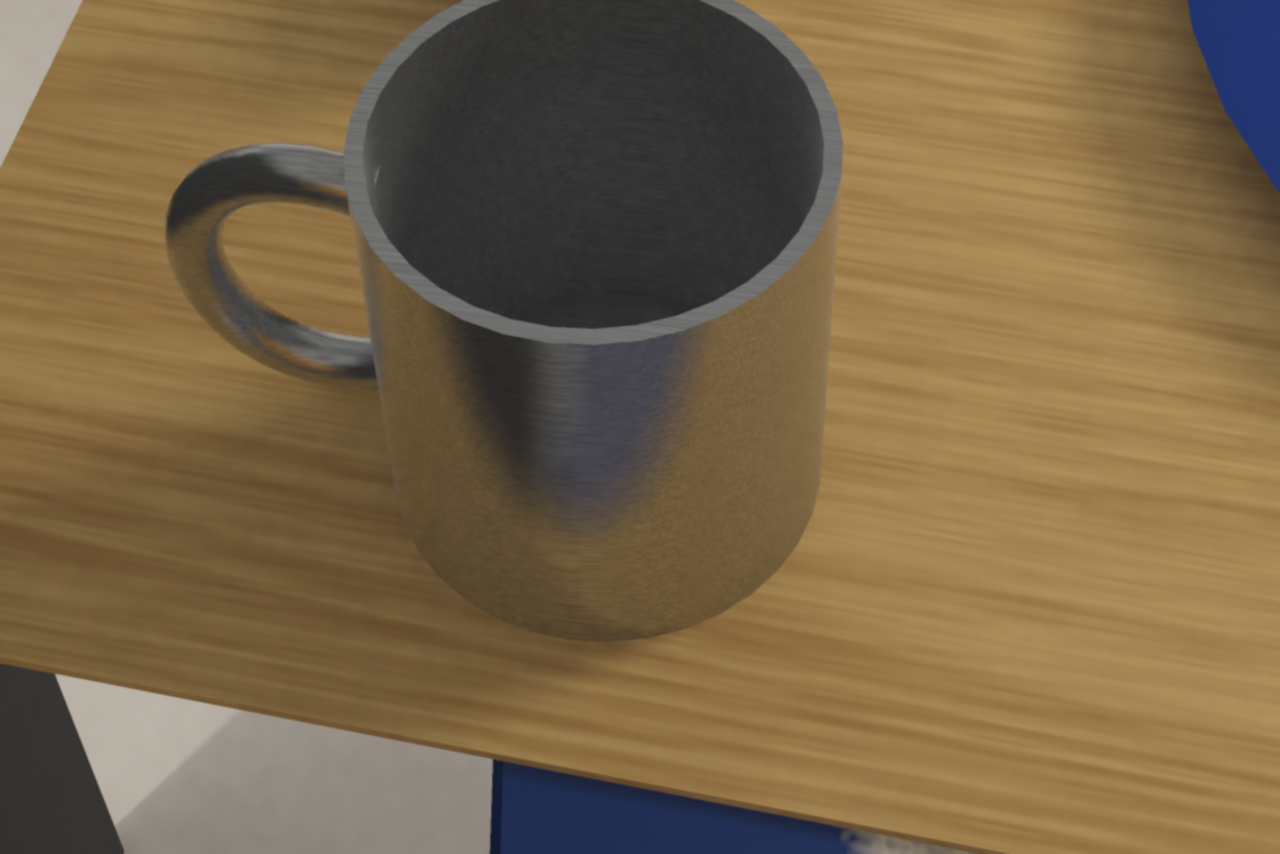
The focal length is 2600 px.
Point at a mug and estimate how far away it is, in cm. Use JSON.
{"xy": [571, 228], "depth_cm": 48.4}
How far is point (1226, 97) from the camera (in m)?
0.510
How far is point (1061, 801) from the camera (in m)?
0.439
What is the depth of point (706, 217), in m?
0.474
